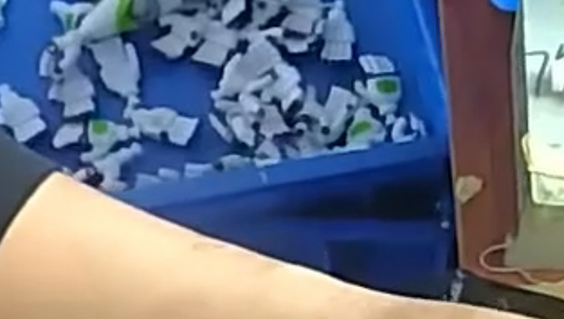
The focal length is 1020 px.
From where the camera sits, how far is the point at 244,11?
0.779 metres

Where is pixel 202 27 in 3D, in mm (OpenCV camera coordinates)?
(-58, -98, 777)

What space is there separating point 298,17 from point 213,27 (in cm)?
6.4

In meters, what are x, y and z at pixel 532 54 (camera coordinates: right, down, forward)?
(0.083, -0.035, 0.332)

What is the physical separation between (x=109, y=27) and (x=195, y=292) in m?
0.516

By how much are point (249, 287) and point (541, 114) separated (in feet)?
0.371

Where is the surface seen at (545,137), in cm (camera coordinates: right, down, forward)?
(8.3, -0.7, 31.7)

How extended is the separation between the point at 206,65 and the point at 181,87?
0.025 meters

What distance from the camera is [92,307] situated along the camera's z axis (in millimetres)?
290

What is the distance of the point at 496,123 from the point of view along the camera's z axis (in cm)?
39.0

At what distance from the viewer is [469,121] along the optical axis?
398 mm

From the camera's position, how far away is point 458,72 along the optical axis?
40.8 centimetres

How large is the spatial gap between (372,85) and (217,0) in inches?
5.38

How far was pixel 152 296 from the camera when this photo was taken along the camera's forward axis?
11.22 inches

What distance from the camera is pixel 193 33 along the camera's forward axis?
776 millimetres

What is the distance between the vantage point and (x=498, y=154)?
378 millimetres

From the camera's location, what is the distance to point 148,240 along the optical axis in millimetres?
292
